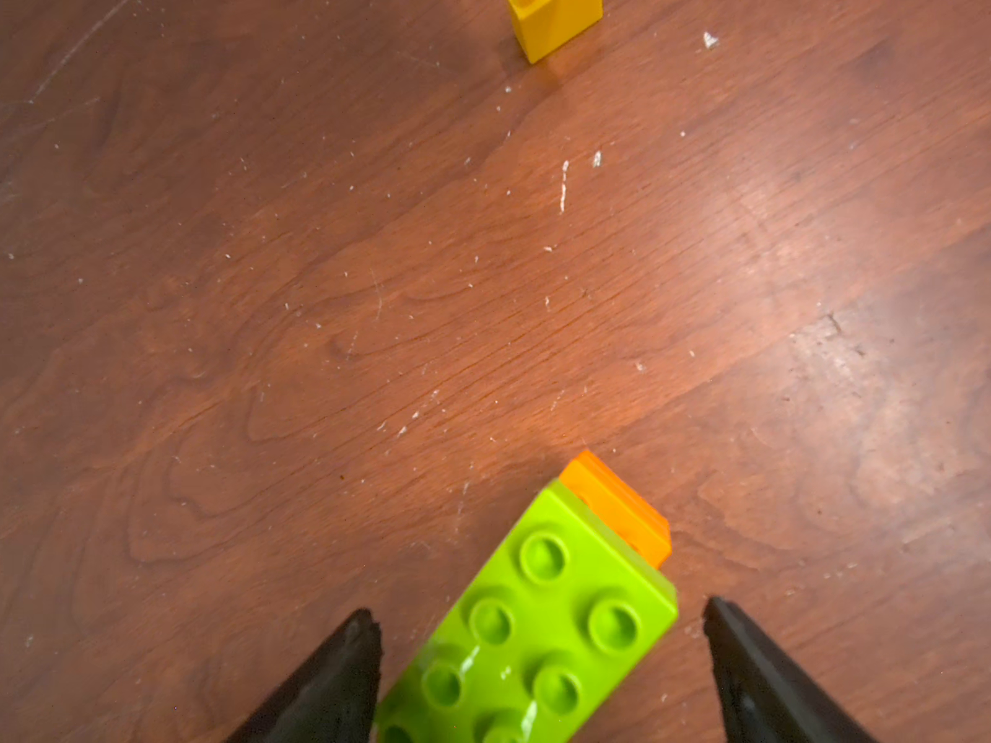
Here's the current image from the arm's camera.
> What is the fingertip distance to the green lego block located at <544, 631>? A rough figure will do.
About 2 cm straight-line.
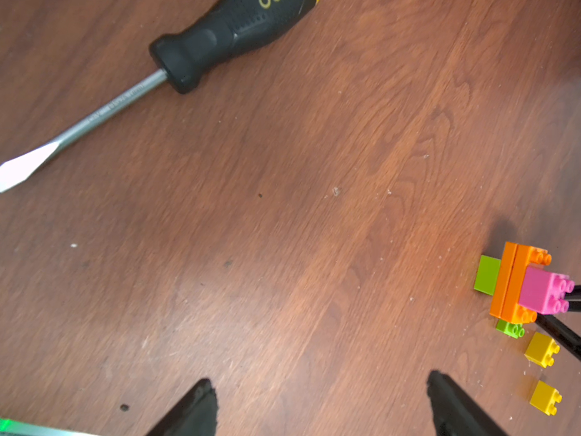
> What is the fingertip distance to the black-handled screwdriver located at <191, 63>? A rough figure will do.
About 13 cm straight-line.
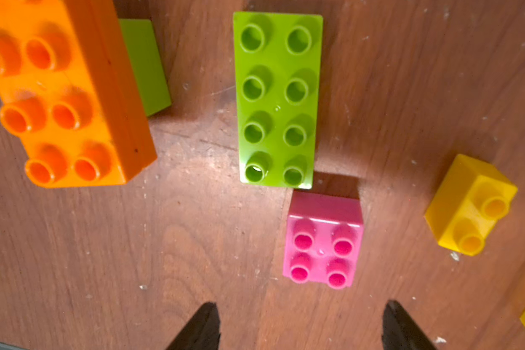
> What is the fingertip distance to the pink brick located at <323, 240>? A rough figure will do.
About 3 cm straight-line.
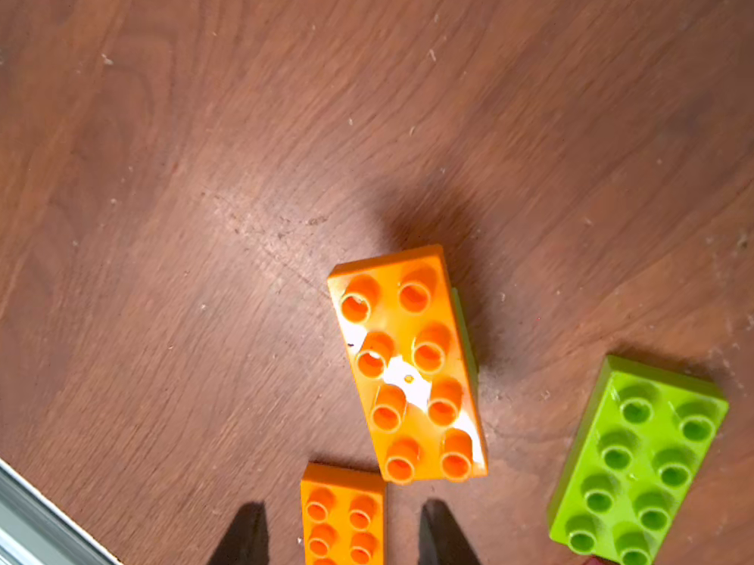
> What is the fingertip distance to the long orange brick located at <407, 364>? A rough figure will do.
About 5 cm straight-line.
